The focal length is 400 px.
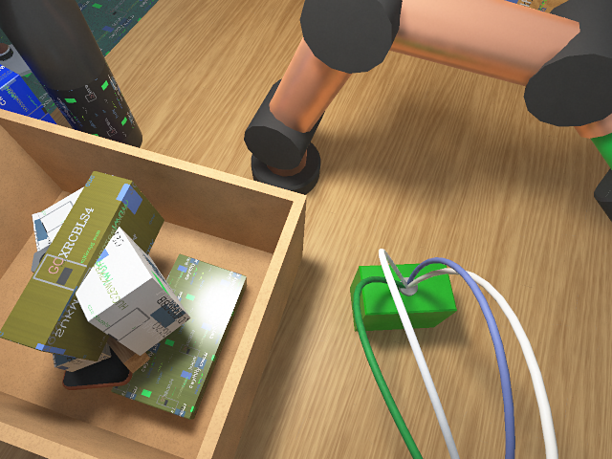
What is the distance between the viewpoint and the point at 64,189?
2.017 feet

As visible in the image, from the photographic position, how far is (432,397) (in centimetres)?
20.5

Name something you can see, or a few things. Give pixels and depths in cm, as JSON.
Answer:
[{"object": "box", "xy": [71, 263], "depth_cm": 36.2}]

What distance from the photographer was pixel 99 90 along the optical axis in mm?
538

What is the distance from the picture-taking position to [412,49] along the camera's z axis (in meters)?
0.368

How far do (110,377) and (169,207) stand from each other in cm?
22.4

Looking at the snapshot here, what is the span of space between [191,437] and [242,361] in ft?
0.632

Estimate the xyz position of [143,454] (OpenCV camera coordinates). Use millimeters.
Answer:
(-164, 227, 401)

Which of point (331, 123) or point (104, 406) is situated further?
point (331, 123)

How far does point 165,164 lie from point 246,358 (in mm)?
234

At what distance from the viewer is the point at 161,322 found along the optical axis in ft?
1.319

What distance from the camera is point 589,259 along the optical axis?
23.72 inches

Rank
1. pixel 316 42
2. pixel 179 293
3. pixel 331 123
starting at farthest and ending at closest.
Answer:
pixel 331 123 > pixel 179 293 > pixel 316 42

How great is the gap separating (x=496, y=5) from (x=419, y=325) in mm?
372

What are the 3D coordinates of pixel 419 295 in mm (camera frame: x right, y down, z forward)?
(135, 79, 473)

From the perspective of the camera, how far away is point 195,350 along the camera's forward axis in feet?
1.573

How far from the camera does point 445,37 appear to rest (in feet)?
1.159

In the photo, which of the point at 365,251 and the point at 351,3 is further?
the point at 365,251
